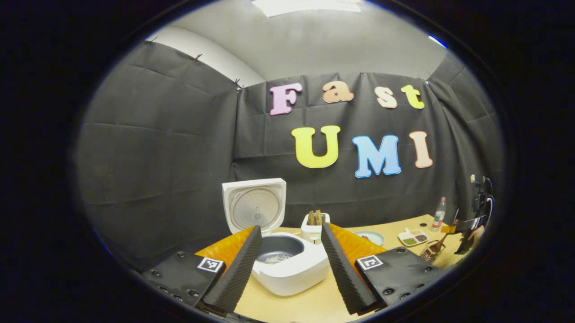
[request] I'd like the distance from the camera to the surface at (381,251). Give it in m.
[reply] Roughly 0.071 m.
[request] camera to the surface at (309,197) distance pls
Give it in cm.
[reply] About 102.1 cm from the camera.
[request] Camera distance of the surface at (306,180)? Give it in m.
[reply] It's roughly 1.040 m from the lens.
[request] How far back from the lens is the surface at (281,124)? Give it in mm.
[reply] About 1158 mm.
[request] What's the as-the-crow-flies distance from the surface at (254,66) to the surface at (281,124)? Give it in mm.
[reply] Just about 2526 mm.
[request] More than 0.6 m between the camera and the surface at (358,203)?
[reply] yes
